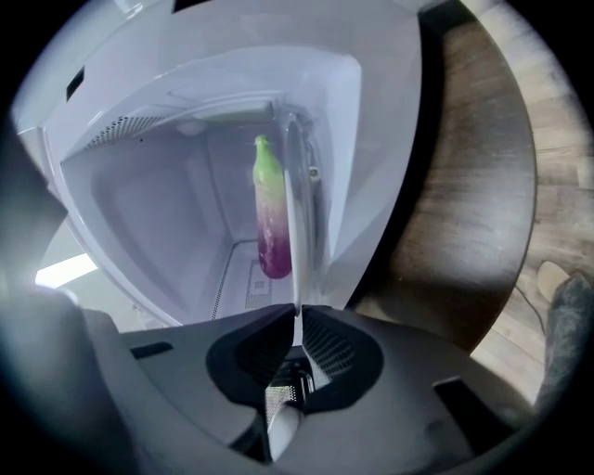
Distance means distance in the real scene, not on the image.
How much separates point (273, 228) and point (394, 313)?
12.3cm

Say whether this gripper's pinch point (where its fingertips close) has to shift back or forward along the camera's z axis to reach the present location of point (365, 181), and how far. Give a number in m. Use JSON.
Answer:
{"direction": "back", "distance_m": 0.052}

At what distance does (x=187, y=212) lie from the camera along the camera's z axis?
0.211 metres

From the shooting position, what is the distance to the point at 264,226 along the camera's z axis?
0.423 feet

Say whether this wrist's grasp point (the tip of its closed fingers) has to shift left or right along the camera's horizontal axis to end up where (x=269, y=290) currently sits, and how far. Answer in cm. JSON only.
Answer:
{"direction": "left", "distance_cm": 5.4}

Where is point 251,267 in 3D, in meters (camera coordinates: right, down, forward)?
(-0.117, 0.082, 0.337)

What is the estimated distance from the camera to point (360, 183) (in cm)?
5.5

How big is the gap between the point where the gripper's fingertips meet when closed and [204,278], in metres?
0.204

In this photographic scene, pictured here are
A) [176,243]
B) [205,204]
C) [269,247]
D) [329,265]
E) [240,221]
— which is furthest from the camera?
[240,221]

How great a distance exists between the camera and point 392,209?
6.4cm

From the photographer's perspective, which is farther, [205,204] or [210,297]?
[205,204]

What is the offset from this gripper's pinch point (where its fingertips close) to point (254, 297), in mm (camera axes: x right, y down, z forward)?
(-83, 78, 168)

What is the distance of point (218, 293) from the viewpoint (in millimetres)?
244

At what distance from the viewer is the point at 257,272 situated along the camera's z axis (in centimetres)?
33.0

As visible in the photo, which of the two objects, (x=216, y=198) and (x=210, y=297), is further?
(x=216, y=198)

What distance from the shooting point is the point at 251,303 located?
25.9cm

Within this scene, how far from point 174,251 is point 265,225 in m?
0.165

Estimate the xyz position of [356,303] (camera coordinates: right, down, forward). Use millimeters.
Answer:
(67, 78, 142)

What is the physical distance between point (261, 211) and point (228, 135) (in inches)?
8.87

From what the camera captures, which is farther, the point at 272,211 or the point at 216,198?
the point at 216,198

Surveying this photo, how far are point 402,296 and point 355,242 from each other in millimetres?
56

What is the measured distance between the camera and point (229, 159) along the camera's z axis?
252 millimetres

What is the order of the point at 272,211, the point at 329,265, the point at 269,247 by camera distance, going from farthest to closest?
the point at 269,247 → the point at 272,211 → the point at 329,265

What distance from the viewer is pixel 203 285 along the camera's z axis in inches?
8.47

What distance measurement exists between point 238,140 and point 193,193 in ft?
0.443

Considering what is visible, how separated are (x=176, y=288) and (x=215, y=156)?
25.1 centimetres

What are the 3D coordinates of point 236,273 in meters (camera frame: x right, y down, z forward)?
(-0.143, 0.089, 0.305)
